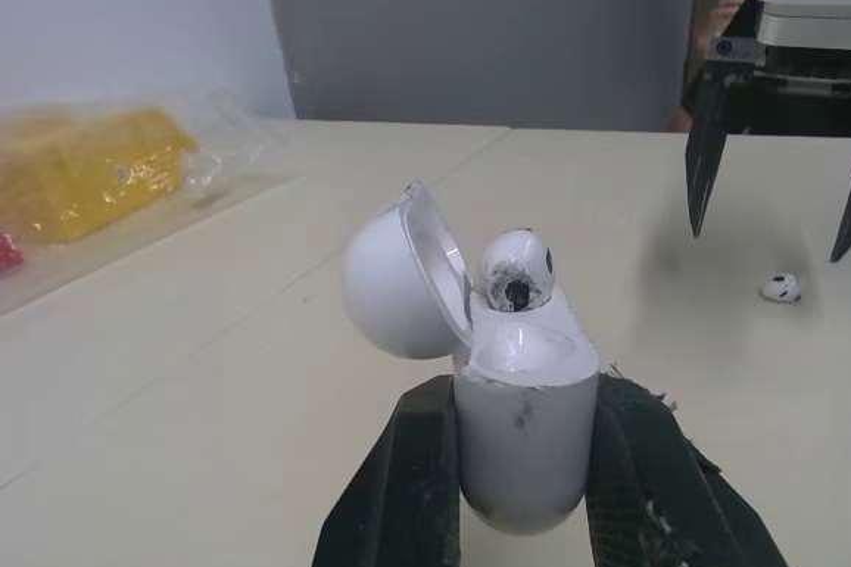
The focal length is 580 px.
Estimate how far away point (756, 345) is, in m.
0.266
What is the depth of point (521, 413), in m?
0.073
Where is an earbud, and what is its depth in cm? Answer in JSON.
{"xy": [516, 282], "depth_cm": 7.9}
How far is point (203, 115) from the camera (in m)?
0.524
